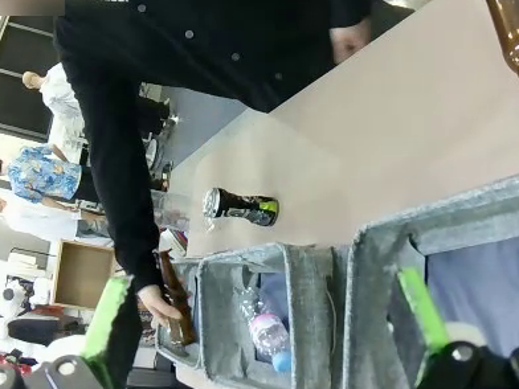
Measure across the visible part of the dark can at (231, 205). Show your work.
Physical size ≈ 13.3 cm
Edges: (204, 201), (277, 212)
Size in the image = sqrt((277 - 204)^2 + (212 - 201)^2) = 74 px
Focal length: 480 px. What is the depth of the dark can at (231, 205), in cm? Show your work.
Distance = focal length * physical size / size in the image = 480 * 13.3 / 74 = 86.3 cm
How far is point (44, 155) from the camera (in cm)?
393.3
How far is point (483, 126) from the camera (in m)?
0.48
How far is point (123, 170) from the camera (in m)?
0.93
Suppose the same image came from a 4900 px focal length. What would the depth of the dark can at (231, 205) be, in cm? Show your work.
Distance = focal length * physical size / size in the image = 4900 * 13.3 / 74 = 880.7 cm
